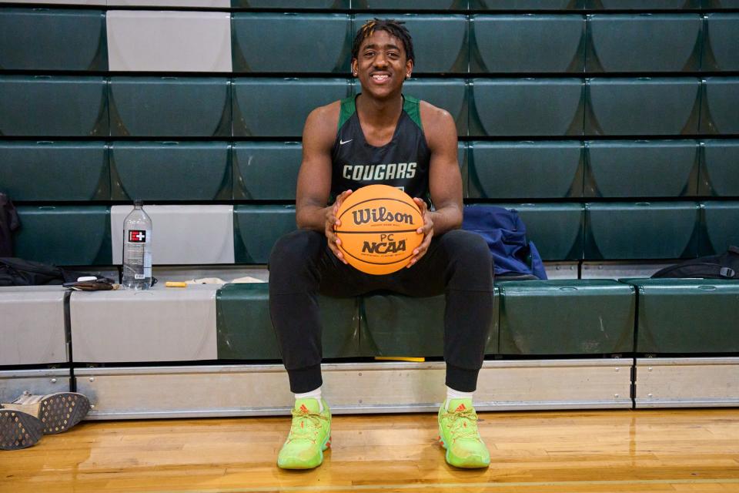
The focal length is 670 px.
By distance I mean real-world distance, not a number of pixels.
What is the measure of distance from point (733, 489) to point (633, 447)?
0.95ft

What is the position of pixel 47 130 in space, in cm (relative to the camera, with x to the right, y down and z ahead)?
(-126, -45, 263)

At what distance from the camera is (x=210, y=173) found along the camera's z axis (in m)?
2.67

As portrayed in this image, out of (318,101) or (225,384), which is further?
(318,101)

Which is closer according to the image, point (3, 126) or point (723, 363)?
point (723, 363)

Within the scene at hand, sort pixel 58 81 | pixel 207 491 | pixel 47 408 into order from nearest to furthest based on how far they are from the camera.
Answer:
pixel 207 491, pixel 47 408, pixel 58 81

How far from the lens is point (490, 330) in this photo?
6.87 feet

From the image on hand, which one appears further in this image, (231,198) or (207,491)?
(231,198)

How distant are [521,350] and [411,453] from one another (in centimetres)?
52

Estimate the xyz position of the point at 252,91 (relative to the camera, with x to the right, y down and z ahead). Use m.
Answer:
(-0.46, -0.61, 2.67)

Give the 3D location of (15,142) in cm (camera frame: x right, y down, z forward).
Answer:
(-137, -40, 262)

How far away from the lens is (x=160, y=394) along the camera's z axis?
207 cm

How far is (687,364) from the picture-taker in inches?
84.2

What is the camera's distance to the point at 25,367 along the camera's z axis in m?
2.09

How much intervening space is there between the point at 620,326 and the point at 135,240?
1689mm

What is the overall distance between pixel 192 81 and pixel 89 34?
16.7 inches

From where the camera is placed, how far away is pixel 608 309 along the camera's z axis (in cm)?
212

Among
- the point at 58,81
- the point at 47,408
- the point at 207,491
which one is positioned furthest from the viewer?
the point at 58,81

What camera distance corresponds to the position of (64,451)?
6.01ft

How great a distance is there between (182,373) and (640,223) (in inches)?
74.0

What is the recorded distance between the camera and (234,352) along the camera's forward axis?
207cm

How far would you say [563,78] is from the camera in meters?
2.77

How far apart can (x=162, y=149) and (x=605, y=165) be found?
1.78 m
